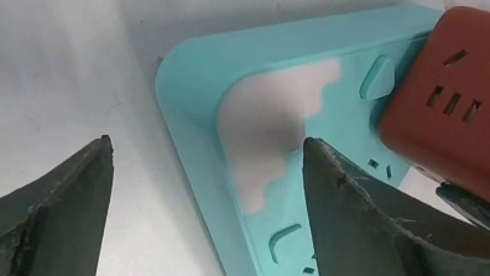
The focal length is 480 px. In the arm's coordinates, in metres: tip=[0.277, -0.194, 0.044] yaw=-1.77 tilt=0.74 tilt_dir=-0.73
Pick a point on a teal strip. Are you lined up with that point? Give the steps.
Teal strip: at (220, 67)
Where the gripper would land if lowered vertically: (206, 146)
Gap right in the image ≈ 0.002 m
Gap up in the image ≈ 0.027 m
Image right, in the arm's axes = (cos(yaw), sin(yaw)) = (cos(-1.77), sin(-1.77)) = (-0.198, -0.980)
Image up, in the arm's axes = (-sin(yaw), cos(yaw)) = (0.980, -0.198)
Move = gap right × image right + gap up × image up = 0.002 × (-0.198, -0.980) + 0.027 × (0.980, -0.198) = (0.026, -0.007) m
Target = tip + move = (0.277, -0.194) + (0.026, -0.007) = (0.303, -0.201) m
Length of the move = √(0.026² + (-0.007)²) = 0.027 m
Lined up (within 0.02 m)? 0.027 ≥ 0.02, so no
